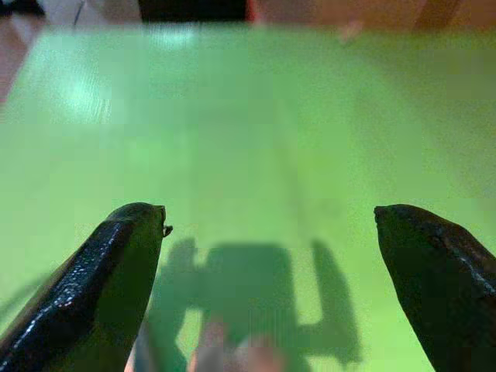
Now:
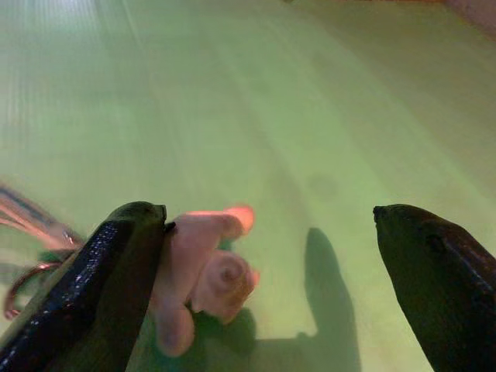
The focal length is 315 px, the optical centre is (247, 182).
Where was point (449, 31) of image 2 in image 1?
out of view
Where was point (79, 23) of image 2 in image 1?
[192, 78]
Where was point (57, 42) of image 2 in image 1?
[176, 93]
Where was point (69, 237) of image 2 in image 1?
hidden
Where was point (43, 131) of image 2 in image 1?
[160, 158]
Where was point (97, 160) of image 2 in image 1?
[189, 182]
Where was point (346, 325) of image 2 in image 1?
[335, 328]
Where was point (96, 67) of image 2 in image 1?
[198, 113]
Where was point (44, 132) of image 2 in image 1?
[160, 159]
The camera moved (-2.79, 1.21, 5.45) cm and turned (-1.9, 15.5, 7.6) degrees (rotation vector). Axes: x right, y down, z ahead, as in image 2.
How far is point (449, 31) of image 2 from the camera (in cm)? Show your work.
In image 1: out of view, so can't triangulate
Depth by eye ≈ 35.8 cm
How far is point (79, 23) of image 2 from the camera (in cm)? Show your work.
In image 1: (192, 78)
Lens distortion: small
Corrected for the turn = (192, 78) rotated by (1.9, -15.5, -7.6) degrees = (80, 71)
Parallax in y = 71 - 23 = 48 px
Pixels from centre = 71 - 182 = -111 px
Depth = (focal length * move down - pixels from centre * move ahead) / parallax = (315 * 1.21 - (-111) * 5.45) / 48 = (381.15 - (-604.95)) / 48 = 986.1 / 48 = 20.5 cm
